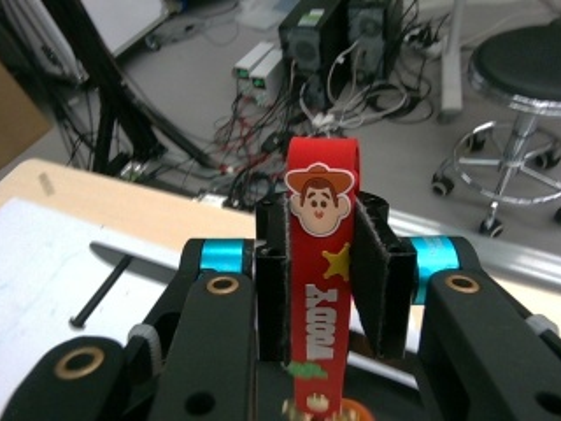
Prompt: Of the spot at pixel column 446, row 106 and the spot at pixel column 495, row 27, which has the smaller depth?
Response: The spot at pixel column 446, row 106.

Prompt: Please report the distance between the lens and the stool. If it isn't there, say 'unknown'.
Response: 0.78 m.

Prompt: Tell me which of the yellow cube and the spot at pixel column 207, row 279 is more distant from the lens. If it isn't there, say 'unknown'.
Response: unknown

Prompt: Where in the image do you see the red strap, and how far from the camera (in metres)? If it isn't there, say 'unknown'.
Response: column 319, row 264, 0.10 m

